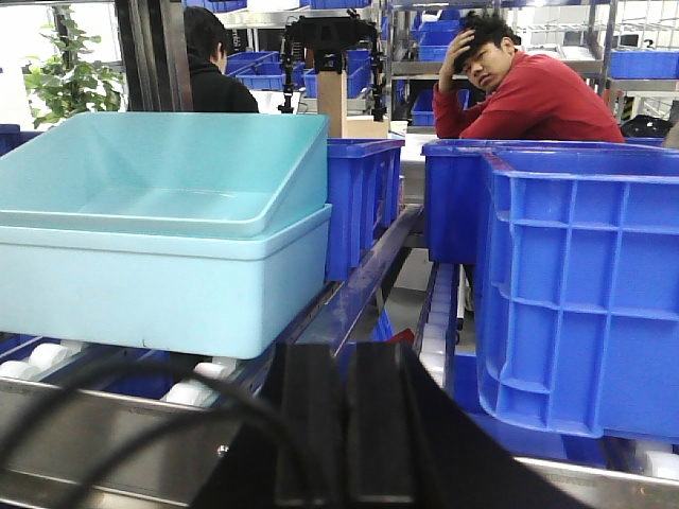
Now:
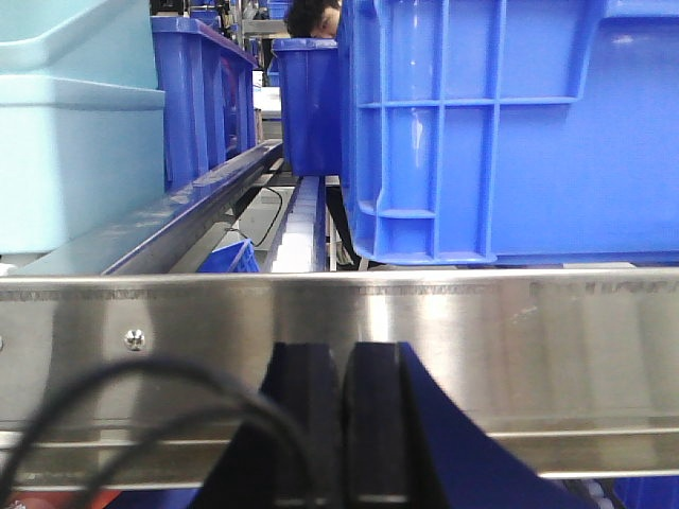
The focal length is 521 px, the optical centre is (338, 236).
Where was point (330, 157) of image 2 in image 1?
[465, 250]
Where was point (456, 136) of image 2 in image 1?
[573, 331]
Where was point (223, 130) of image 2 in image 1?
[372, 219]
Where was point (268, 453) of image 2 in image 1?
on the gripper
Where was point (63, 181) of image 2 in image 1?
[262, 309]
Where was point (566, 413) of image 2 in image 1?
out of view
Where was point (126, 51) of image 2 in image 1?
[309, 185]
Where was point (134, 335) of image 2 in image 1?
hidden
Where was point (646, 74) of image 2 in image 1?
out of view
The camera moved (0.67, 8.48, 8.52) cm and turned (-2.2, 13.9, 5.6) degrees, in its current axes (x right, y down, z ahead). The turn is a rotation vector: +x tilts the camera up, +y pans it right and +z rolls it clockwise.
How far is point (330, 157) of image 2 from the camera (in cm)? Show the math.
Match in image 1: (465, 250)
Lens distortion: small
With the camera's turn undone = (465, 250) rotated by (2.2, -13.9, -5.6) degrees = (336, 224)
Parallax in y = 224 - 157 = 67 px
Pixels from centre = 224 - 236 = -12 px
Depth = (focal length × move down - pixels from centre × move ahead) / parallax = (521 × 8.48 - (-12) × 8.52) / 67 = (4418.08 - (-102.24)) / 67 = 4520.32 / 67 = 67.5 cm
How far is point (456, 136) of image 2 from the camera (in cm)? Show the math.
Match in image 1: (573, 331)
Lens distortion: small
With the camera's turn undone = (573, 331) rotated by (2.2, -13.9, -5.6) degrees = (439, 289)
Parallax in y = 289 - 136 = 153 px
Pixels from centre = 289 - 236 = 53 px
Depth = (focal length × move down - pixels from centre × move ahead) / parallax = (521 × 8.48 - 53 × 8.52) / 153 = (4418.08 - 451.56) / 153 = 3966.52 / 153 = 25.9 cm
